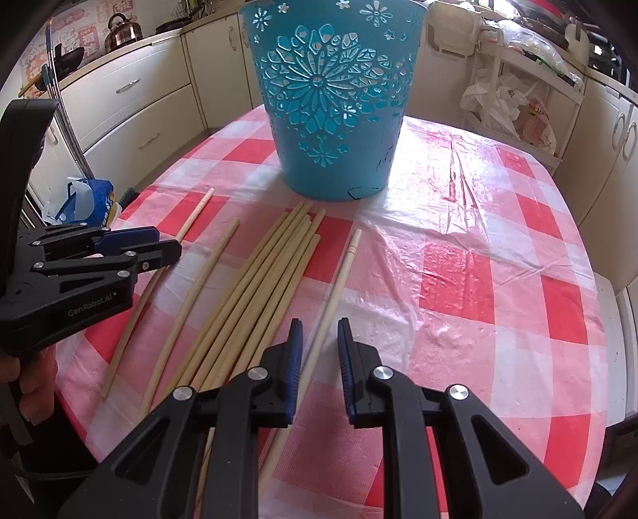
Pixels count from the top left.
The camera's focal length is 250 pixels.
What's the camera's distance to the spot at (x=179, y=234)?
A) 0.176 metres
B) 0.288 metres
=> A
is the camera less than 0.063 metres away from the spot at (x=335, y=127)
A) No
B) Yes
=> A
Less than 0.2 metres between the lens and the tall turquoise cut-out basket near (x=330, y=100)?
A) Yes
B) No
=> A
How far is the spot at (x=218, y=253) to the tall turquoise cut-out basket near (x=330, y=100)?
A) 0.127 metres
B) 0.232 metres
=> A
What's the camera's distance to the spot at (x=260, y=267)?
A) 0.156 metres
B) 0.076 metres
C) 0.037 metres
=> A
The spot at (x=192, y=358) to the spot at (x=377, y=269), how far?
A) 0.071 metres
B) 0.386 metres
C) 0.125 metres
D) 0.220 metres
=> C
